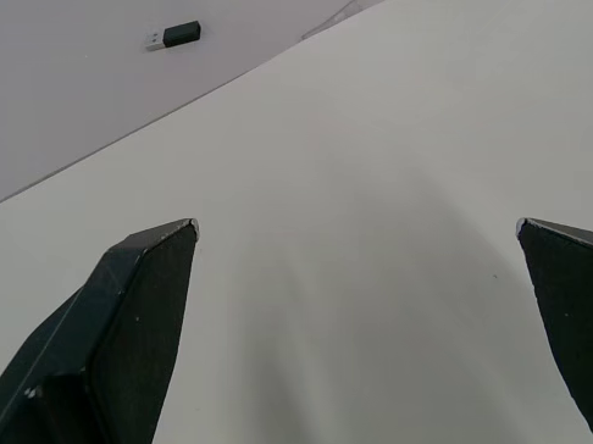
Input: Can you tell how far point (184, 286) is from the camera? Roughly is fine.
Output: 96 millimeters
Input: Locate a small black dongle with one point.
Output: (176, 34)
